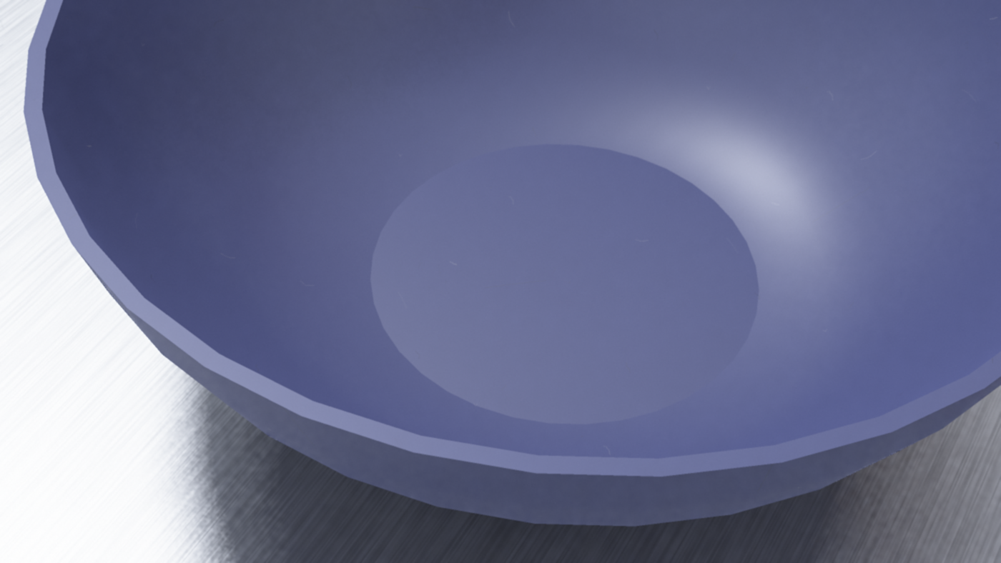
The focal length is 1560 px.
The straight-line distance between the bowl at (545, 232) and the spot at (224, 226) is 6.7 centimeters.
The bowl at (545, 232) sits 32.5 centimeters from the camera.
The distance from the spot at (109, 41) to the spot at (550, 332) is 10.1 centimeters.
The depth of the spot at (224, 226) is 30.3 centimeters.
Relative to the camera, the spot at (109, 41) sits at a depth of 29.2 centimeters.
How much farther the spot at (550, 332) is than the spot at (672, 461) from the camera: 9.6 centimeters.
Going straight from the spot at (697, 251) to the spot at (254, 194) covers 9.2 centimeters.
